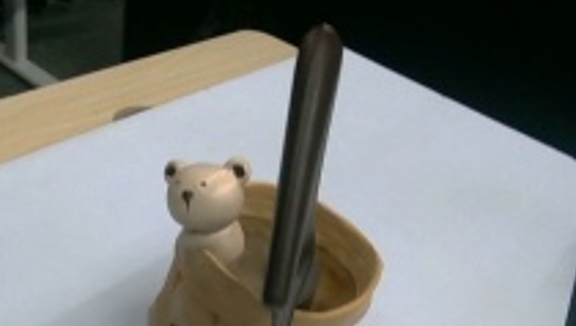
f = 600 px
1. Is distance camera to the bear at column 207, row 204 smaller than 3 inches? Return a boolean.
false
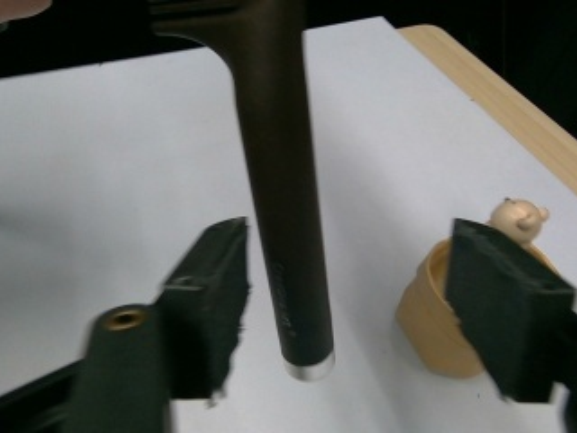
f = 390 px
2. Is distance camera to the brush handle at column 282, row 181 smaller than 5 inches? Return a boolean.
true
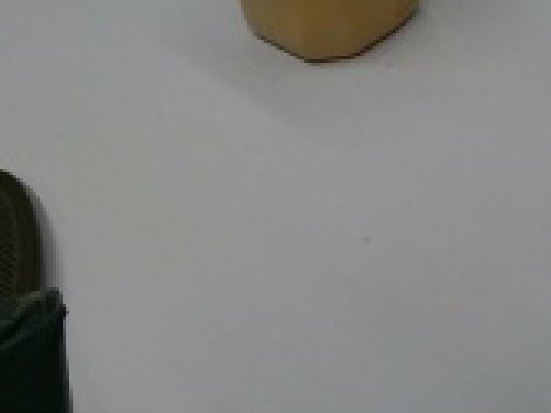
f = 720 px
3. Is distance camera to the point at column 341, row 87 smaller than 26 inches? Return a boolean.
true
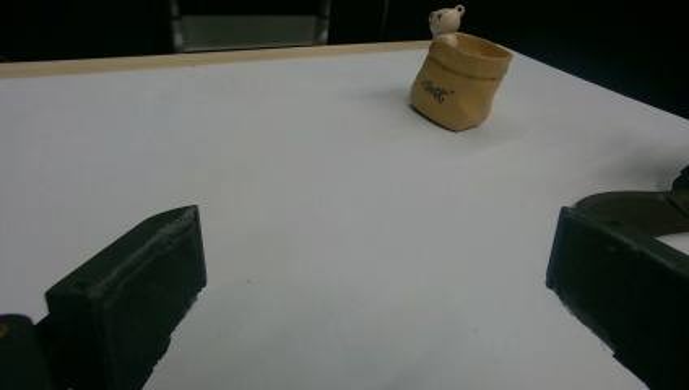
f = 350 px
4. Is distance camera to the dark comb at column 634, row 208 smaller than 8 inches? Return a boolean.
false
